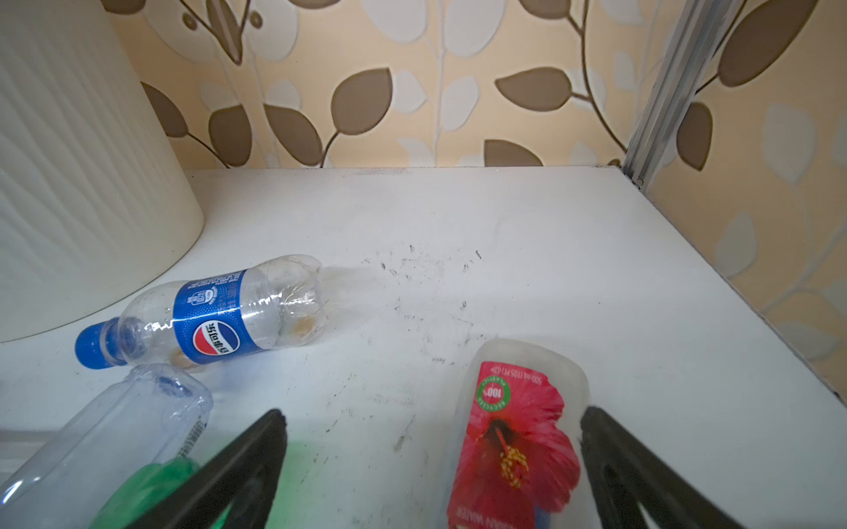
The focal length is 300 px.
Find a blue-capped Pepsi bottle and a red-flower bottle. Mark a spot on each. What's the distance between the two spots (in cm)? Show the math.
Blue-capped Pepsi bottle: at (189, 324), depth ≈ 18.9 cm
Red-flower bottle: at (513, 482), depth ≈ 11.1 cm
Gap in the image plane ≈ 18.9 cm
Depth gap = 18.9 - 11.1 = 7.8 cm
Distance = √(gap in the image plane² + depth gap²) = √(18.9² + 7.8²) = 20.4 cm
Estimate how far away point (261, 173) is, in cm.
45.9
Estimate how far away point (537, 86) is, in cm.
42.1
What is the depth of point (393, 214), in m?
0.37
